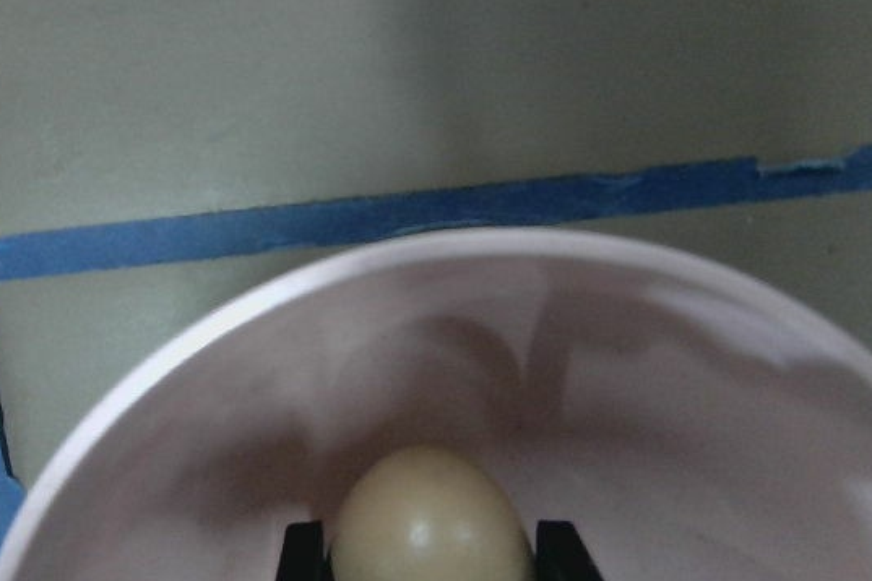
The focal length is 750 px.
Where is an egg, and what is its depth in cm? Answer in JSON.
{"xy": [432, 560], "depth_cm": 13.5}
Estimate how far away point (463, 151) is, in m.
0.160
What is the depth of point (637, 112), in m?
0.159
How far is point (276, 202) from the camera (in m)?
0.162
